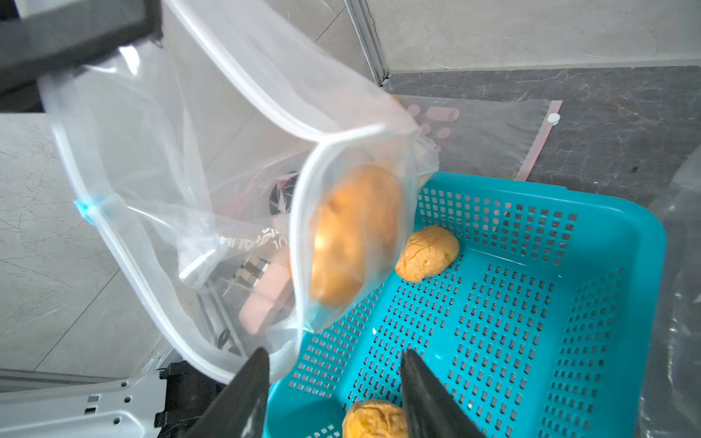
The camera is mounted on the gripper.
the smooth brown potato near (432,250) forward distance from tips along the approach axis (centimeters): 21.1
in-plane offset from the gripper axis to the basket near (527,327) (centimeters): 21.2 to the right, 13.8 down
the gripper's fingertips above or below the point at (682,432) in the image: above
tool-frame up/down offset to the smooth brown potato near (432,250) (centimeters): 9.0 down
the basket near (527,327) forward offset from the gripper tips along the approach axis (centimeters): 13.6
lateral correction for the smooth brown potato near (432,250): right
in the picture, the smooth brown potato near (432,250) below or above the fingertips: above
